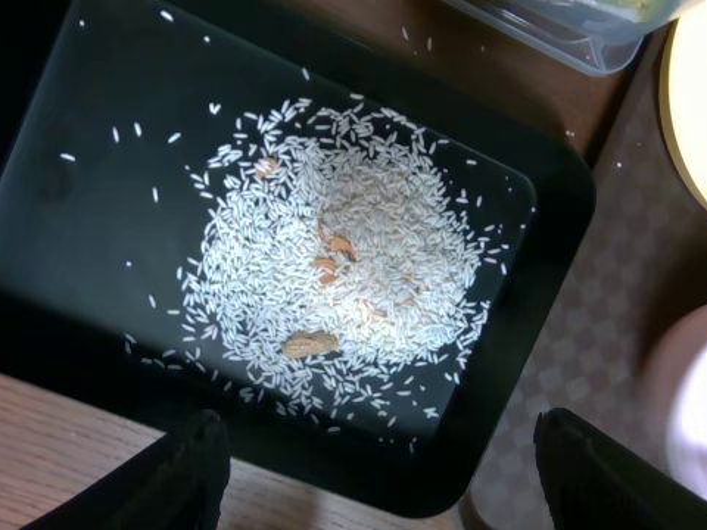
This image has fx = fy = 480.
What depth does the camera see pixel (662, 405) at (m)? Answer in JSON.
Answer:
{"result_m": 0.25}
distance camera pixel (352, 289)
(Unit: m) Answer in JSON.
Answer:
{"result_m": 0.24}
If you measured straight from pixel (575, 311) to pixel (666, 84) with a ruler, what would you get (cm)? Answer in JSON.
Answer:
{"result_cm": 13}
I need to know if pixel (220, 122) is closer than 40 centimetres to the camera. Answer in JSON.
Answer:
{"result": true}
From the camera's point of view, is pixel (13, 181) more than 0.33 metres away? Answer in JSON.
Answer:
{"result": false}
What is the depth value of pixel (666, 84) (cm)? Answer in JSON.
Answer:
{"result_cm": 24}
